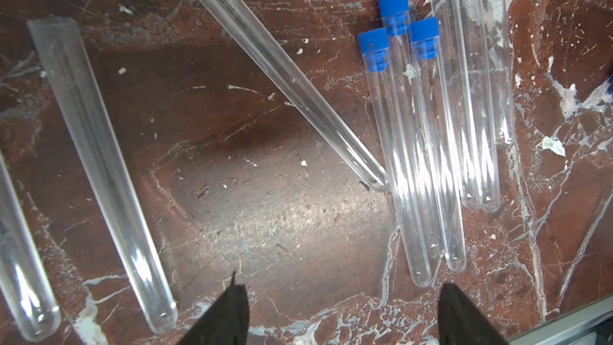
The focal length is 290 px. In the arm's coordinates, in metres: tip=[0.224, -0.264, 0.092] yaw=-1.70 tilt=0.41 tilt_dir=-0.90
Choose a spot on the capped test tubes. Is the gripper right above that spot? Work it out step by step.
Capped test tubes: at (434, 129)
Spot straight below the gripper: (301, 201)
Gap right in the image ≈ 0.084 m
Gap up in the image ≈ 0.036 m
Image right, in the arm's axes = (cos(yaw), sin(yaw)) = (cos(-1.70), sin(-1.70)) = (-0.129, -0.992)
Image up, in the arm's axes = (-sin(yaw), cos(yaw)) = (0.992, -0.129)
Move = gap right · image right + gap up · image up = 0.084 · (-0.129, -0.992) + 0.036 · (0.992, -0.129) = (0.025, -0.088) m
Target = tip + move = (0.224, -0.264) + (0.025, -0.088) = (0.249, -0.352) m
Length of the move = √(0.025² + (-0.088)²) = 0.091 m
Lined up (within 0.02 m)? 0.091 ≥ 0.02, so no
